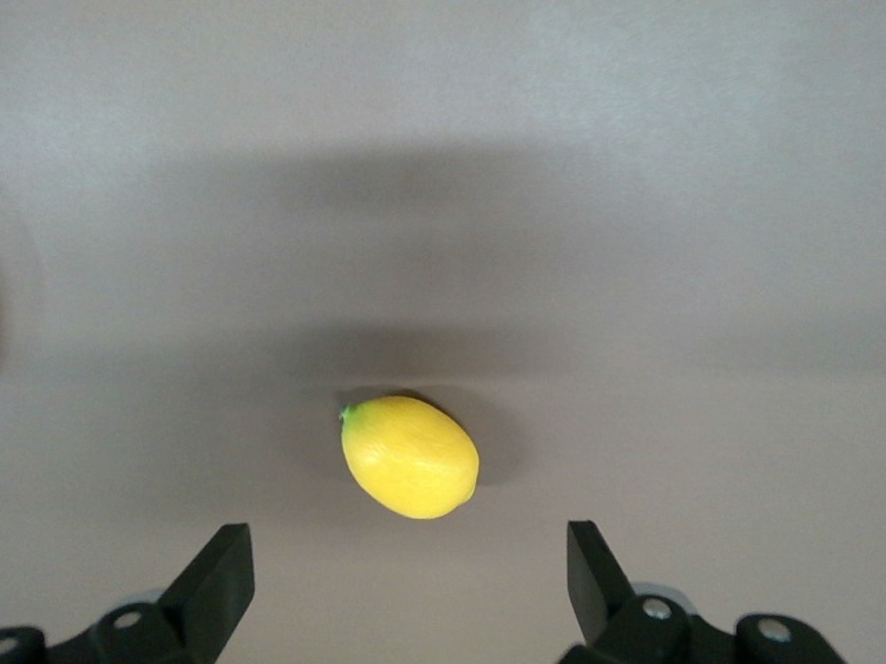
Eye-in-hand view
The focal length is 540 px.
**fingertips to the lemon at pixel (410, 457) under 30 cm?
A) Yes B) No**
A

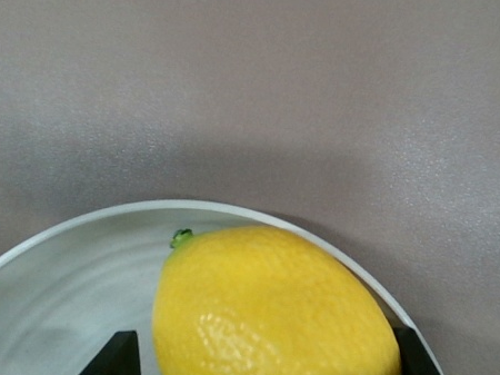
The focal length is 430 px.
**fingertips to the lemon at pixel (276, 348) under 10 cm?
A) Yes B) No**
A

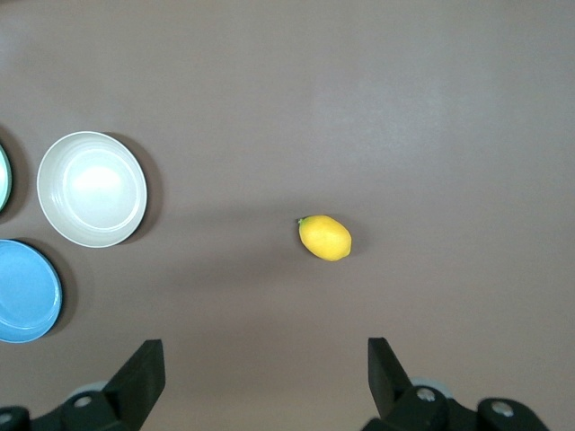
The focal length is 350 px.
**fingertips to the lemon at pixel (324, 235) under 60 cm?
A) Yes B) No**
A

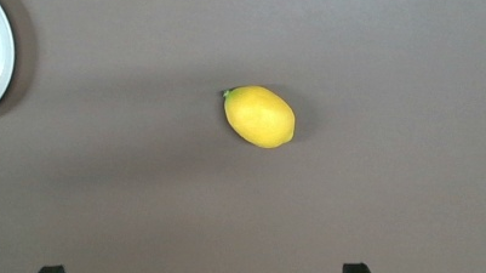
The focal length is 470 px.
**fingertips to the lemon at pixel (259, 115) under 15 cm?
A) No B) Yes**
A

